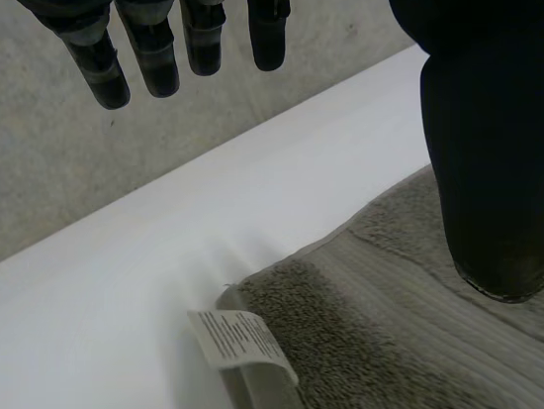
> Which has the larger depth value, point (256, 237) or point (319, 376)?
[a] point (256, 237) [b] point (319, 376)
a
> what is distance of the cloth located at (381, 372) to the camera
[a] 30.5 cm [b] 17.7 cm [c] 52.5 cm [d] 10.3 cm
b
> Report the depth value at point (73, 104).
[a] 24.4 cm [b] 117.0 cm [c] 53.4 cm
c
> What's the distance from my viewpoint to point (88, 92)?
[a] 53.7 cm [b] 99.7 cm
a
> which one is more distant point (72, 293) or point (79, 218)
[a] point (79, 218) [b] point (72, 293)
a
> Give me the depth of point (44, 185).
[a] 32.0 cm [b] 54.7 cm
b
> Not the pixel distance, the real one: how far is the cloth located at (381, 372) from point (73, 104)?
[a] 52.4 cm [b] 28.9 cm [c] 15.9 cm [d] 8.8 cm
a
